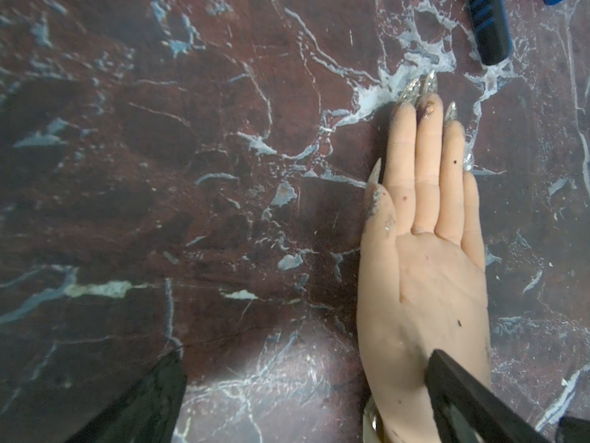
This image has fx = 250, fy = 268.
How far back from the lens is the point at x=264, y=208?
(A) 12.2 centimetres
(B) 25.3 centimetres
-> A
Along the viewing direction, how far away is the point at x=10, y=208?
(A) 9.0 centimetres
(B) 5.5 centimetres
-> A
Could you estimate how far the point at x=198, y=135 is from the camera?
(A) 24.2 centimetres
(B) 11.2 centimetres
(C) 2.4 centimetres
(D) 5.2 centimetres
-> B
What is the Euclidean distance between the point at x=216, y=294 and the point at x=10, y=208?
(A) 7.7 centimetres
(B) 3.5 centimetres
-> A
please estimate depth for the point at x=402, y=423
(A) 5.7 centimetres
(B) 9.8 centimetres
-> B
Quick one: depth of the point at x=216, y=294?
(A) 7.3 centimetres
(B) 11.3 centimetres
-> B
